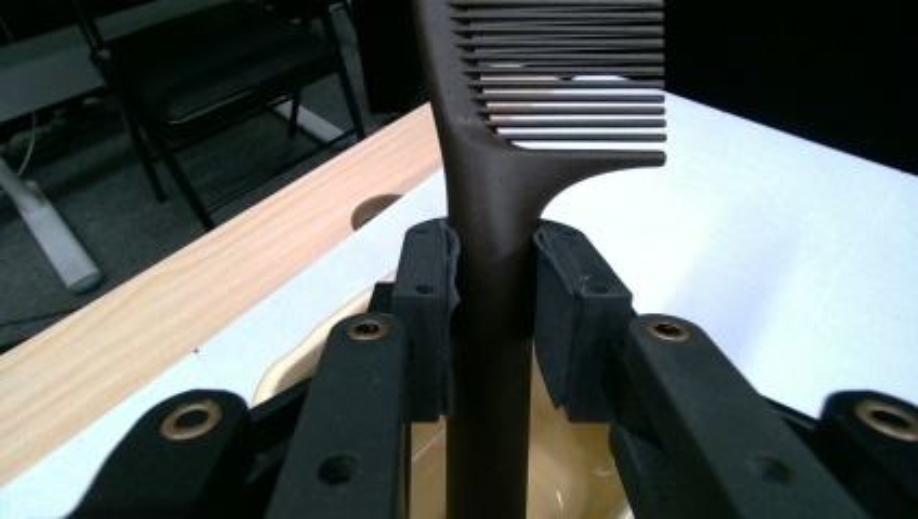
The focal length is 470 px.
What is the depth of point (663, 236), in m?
0.291
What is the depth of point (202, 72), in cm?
90.2
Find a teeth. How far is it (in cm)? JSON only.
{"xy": [561, 59], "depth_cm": 10.4}
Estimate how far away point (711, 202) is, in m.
0.312
